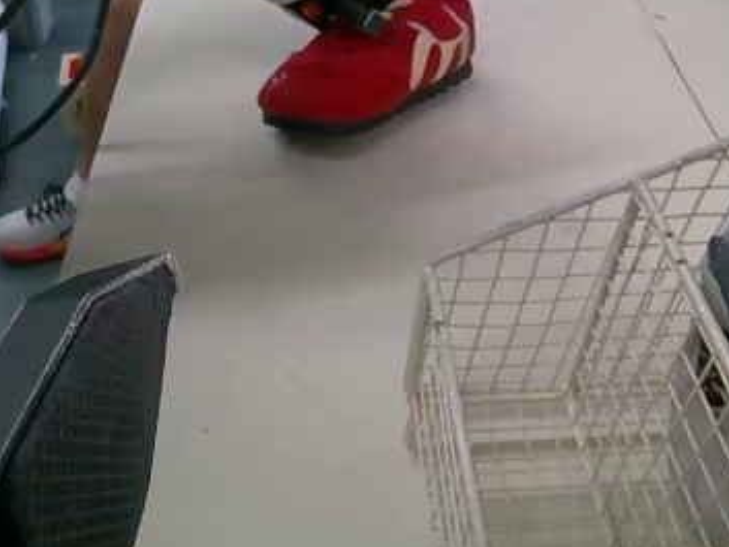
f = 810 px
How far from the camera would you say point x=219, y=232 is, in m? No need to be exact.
0.41 m

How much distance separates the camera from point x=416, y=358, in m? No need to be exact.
0.30 m

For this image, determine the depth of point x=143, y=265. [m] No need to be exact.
0.09 m

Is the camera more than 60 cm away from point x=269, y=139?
no

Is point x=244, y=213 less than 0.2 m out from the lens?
no

